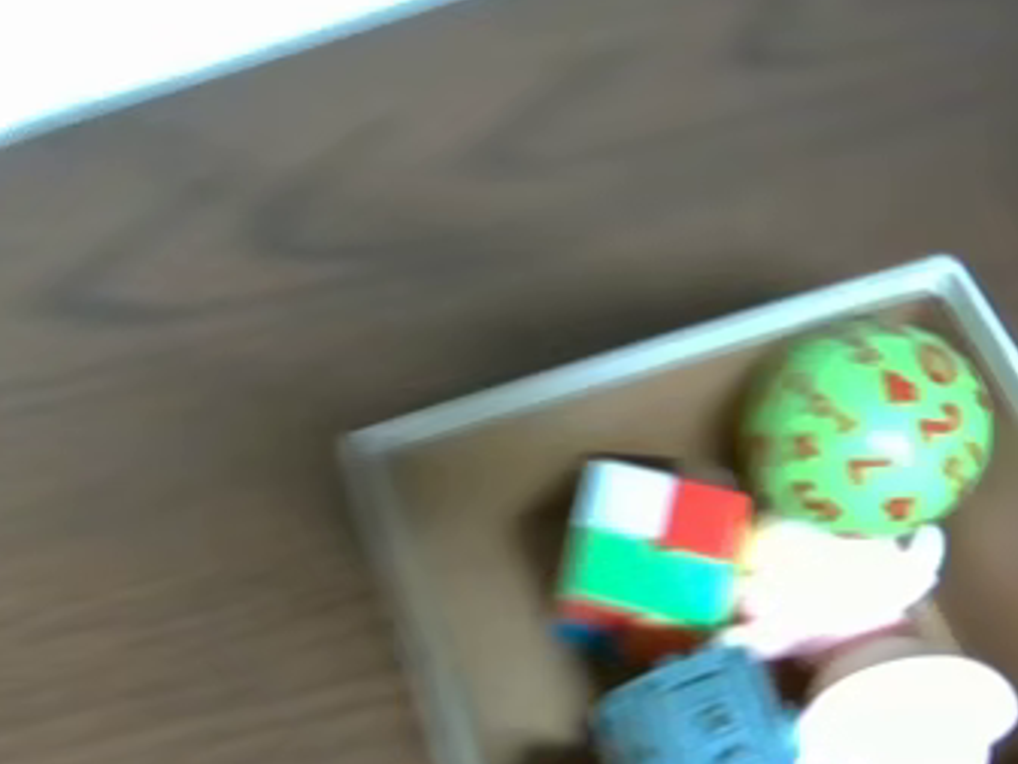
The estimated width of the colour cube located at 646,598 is 5 cm.
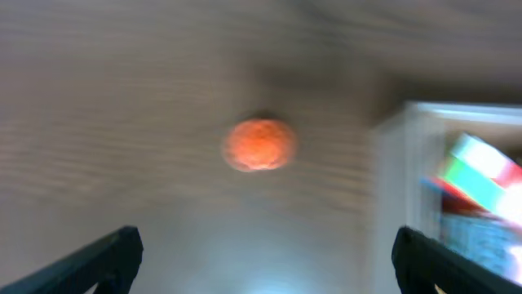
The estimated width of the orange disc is 5 cm.
